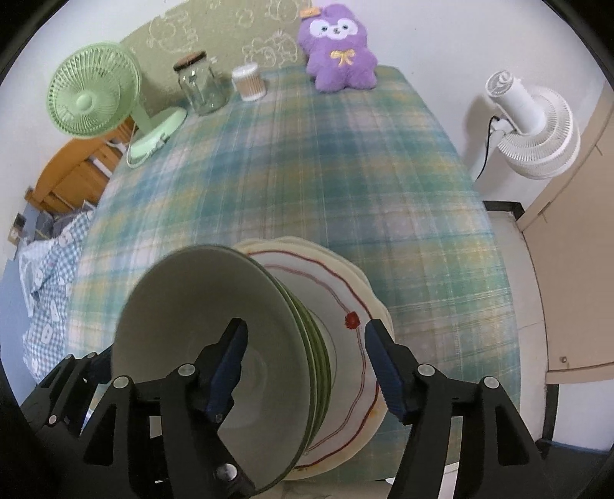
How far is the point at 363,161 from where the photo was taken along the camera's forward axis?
280 millimetres

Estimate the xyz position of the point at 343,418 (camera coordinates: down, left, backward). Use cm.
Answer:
(10.7, -2.6, -13.6)

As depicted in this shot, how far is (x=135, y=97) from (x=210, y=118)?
0.174m

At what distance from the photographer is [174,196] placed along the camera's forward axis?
316 millimetres

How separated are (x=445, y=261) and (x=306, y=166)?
0.204 meters

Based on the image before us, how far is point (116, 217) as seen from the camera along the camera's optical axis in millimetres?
336

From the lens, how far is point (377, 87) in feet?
1.155

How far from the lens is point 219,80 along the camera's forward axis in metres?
0.430

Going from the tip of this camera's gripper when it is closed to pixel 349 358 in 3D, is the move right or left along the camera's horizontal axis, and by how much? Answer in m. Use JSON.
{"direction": "right", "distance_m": 0.030}

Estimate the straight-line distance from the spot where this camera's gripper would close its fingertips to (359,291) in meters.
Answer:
0.058

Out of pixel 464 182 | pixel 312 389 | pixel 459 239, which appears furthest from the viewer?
pixel 464 182

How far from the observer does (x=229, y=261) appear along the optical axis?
0.346ft

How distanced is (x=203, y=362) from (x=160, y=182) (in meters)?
0.385

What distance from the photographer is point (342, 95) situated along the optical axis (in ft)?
1.149

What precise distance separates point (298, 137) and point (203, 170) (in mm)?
155

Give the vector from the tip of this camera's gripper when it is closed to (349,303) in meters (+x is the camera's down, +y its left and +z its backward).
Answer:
(-0.007, -0.031, -0.037)

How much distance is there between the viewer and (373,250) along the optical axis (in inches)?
9.14

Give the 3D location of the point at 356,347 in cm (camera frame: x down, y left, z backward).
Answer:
(5.9, -3.6, -15.5)

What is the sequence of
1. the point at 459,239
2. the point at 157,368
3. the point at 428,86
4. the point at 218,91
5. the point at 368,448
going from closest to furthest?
the point at 157,368 < the point at 368,448 < the point at 459,239 < the point at 218,91 < the point at 428,86

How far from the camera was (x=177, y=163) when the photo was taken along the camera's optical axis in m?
0.351

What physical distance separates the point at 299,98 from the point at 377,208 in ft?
0.939

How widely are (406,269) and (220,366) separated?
197 millimetres

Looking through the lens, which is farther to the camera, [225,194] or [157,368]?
[225,194]

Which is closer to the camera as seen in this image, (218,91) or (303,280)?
(303,280)

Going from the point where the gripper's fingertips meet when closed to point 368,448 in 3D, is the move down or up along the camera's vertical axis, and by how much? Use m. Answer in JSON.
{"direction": "down", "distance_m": 0.132}

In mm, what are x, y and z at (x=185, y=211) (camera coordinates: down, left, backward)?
(-73, 170, -299)

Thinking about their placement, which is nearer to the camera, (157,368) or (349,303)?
(157,368)
